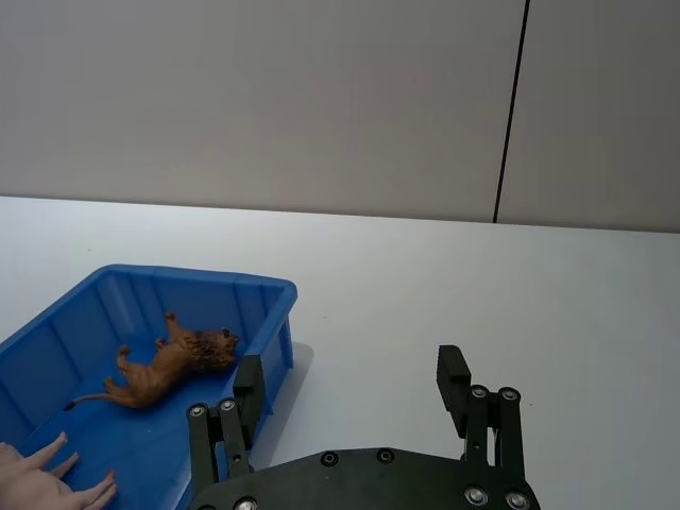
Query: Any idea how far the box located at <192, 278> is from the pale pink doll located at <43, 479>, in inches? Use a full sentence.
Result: The Euclidean distance from the box located at <192, 278> to the pale pink doll located at <43, 479> measures 6 in.
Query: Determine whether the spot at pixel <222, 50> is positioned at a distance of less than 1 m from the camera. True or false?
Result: True
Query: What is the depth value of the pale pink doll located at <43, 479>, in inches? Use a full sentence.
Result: The camera sees the pale pink doll located at <43, 479> at a depth of 9 in.
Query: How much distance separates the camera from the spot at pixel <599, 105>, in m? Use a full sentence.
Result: In this image, the depth of the spot at pixel <599, 105> is roughly 0.45 m.
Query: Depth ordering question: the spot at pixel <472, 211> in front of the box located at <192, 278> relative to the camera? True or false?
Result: False
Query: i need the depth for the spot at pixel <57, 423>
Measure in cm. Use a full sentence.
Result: Relative to the camera, the spot at pixel <57, 423> sits at a depth of 30 cm.
